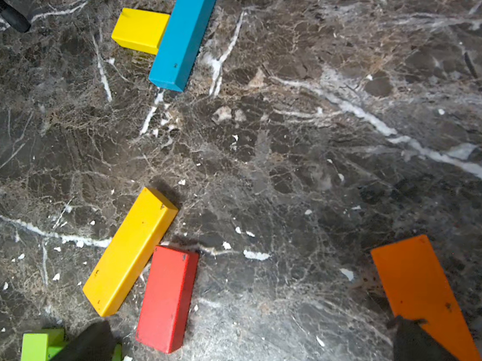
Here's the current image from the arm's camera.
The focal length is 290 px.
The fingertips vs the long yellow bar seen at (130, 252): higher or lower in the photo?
lower
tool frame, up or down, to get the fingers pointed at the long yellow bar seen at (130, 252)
down
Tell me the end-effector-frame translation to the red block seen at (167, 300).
5.5 centimeters left, then 6.9 centimeters down, then 7.3 centimeters forward
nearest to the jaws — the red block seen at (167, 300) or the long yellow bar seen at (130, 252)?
the red block
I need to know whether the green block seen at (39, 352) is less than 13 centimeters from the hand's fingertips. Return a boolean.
false
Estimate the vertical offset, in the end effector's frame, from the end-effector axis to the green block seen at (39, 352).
12.9 centimeters down
